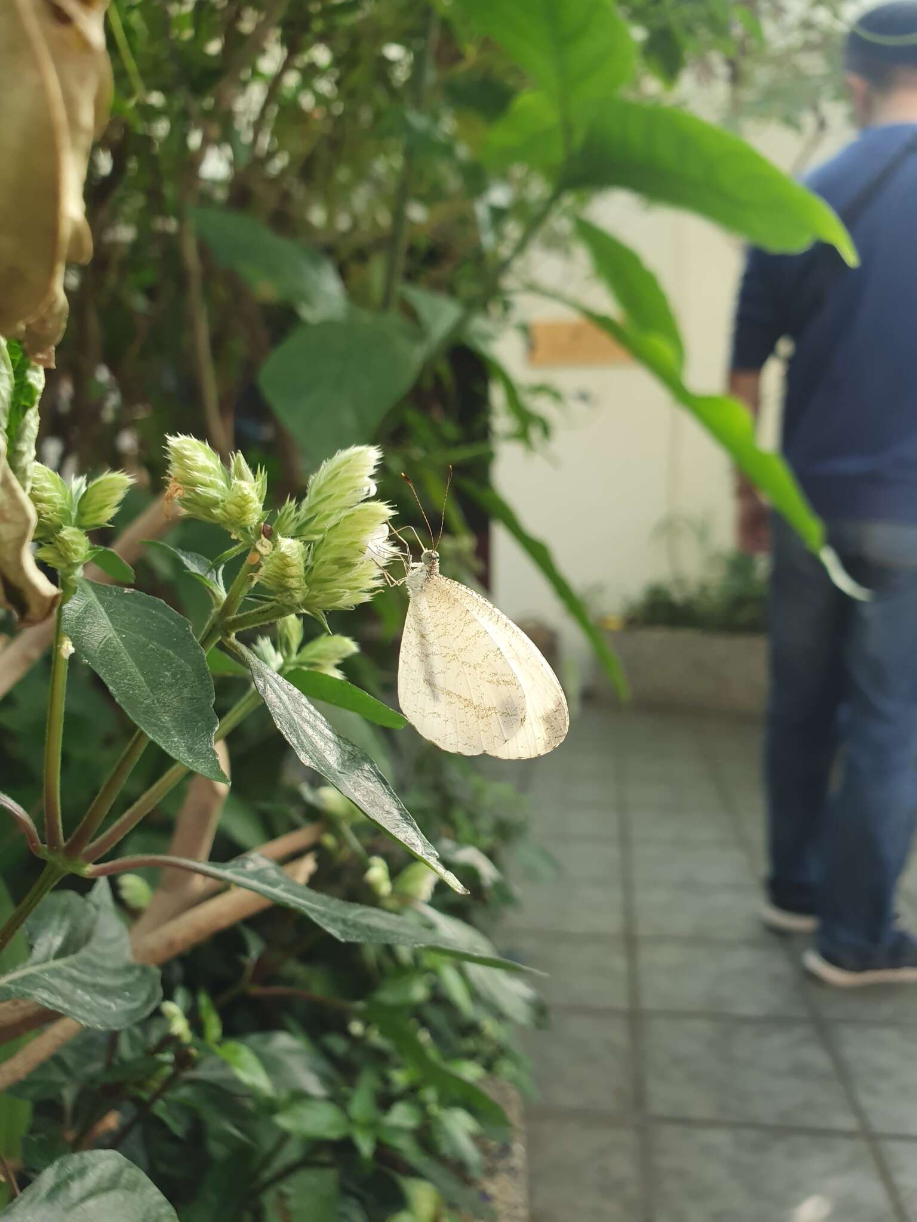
> How far is the large tropical leaf near (703, 176) to the concrete planter near (692, 670), in metres?
2.12 m
